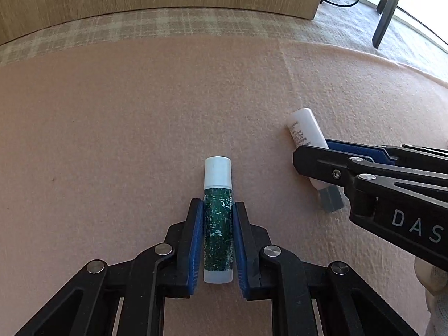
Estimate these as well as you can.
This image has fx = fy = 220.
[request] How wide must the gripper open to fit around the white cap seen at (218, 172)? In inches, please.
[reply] 0.6
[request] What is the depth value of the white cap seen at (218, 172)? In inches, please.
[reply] 4.9
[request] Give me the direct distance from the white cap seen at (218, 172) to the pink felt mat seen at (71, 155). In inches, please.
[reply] 3.9
